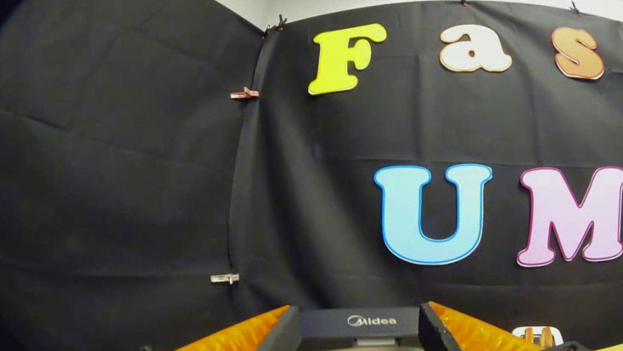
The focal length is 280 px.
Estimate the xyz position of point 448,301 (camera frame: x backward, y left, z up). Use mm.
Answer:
(-580, -349, -382)

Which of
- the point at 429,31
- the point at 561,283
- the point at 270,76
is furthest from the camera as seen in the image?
the point at 270,76

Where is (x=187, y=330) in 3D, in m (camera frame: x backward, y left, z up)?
(-0.652, 0.415, -0.528)

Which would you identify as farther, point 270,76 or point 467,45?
point 270,76

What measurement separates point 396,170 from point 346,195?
0.569 ft

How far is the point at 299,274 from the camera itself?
0.814 meters

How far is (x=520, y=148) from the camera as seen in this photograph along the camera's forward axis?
1.881ft

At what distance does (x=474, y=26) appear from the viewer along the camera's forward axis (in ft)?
2.253

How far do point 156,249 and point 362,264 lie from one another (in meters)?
0.596

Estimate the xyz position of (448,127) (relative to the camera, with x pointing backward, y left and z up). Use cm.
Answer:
(-69.3, -38.6, 16.2)

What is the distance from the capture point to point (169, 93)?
2.468 ft

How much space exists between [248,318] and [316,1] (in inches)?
62.63

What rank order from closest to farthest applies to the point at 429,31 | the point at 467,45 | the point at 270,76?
1. the point at 467,45
2. the point at 429,31
3. the point at 270,76

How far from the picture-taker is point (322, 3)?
1.072m

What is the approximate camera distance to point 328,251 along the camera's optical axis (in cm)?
77.2

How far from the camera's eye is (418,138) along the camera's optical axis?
73.2cm

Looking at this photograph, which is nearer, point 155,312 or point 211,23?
point 155,312

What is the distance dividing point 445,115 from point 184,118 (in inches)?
31.84

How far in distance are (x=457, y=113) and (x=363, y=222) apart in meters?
0.457

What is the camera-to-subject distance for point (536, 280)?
473mm

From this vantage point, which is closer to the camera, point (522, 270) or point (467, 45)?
point (522, 270)

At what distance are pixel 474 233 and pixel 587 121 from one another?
1.754 ft

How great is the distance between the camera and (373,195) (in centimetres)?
76.7
